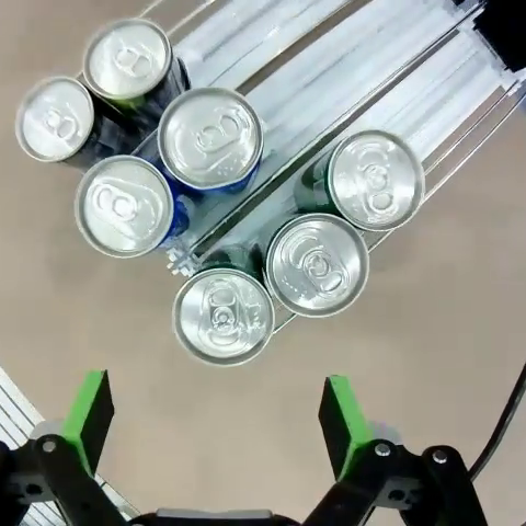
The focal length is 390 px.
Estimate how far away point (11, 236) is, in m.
0.35
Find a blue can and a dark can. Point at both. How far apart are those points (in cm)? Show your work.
Blue can: at (208, 134), depth ≈ 18.4 cm
Dark can: at (60, 126), depth ≈ 20.5 cm
Difference in the image plane ≈ 8.6 cm
Depth difference = 20.5 - 18.4 = 2.1 cm
Total distance = sqrt(difference in the image plane^2 + depth difference^2) = sqrt(8.6^2 + 2.1^2) = 8.9 cm
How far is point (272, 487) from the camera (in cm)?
36.7
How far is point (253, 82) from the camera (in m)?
0.30
